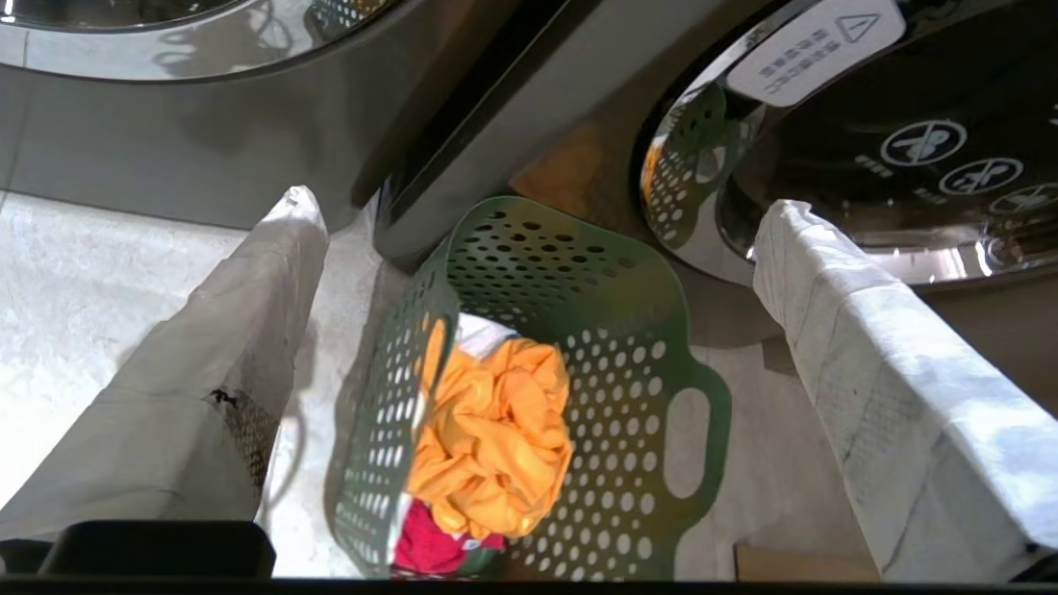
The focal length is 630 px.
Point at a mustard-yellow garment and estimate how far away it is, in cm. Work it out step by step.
Position in the image: (491, 458)
Opposite edges: (470, 534), (526, 340)
Apparent size = √((526 − 470)² + (534 − 340)²) = 202 px
Physical size ≈ 21.8 cm
Depth = focal length × physical size / apparent size = 630 × 21.8 / 202 = 68.0 cm
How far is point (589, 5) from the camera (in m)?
0.395
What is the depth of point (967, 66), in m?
0.381
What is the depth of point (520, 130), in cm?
51.7
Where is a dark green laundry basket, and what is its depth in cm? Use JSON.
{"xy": [530, 269], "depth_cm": 72.8}
